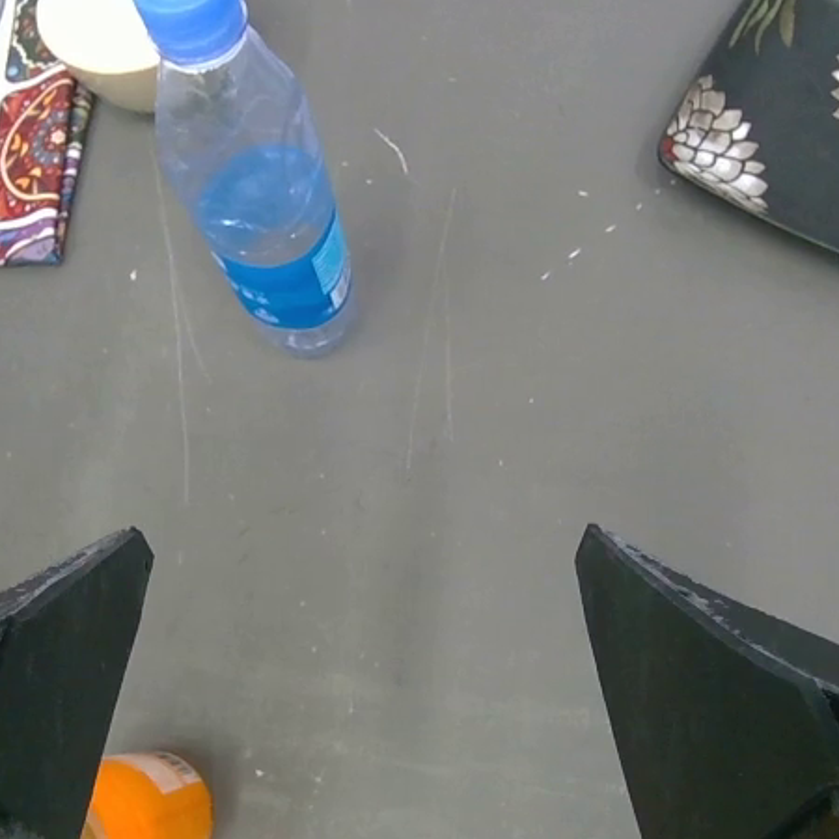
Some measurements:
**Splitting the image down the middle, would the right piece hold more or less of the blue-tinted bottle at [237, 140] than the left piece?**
less

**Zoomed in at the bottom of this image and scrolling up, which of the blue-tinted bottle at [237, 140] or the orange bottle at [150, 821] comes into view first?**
the orange bottle

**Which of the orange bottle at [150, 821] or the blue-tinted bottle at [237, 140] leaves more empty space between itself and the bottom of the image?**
the blue-tinted bottle

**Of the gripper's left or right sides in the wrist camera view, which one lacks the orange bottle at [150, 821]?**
right

